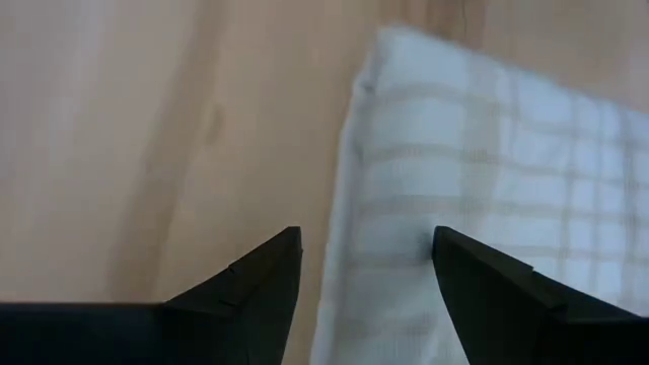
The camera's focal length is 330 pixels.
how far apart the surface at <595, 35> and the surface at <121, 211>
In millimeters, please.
about 302 millimeters
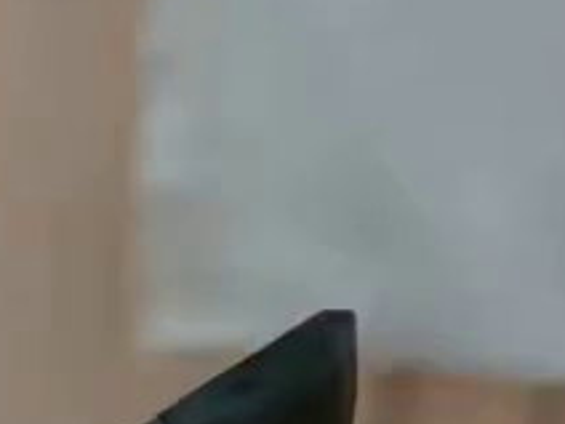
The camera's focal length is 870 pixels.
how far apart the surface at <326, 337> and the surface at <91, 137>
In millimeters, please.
about 88 millimeters
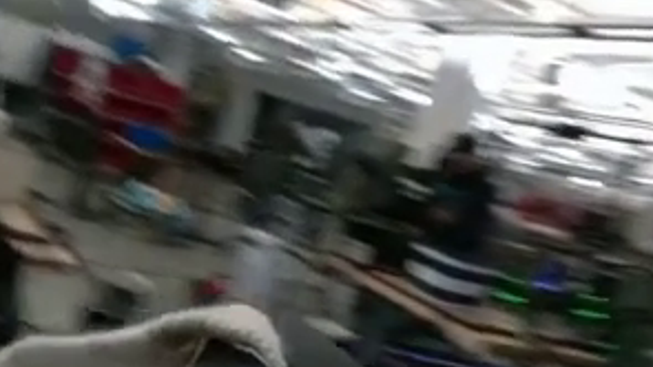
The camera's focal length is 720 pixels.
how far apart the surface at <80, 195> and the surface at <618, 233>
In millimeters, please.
about 3367 millimeters
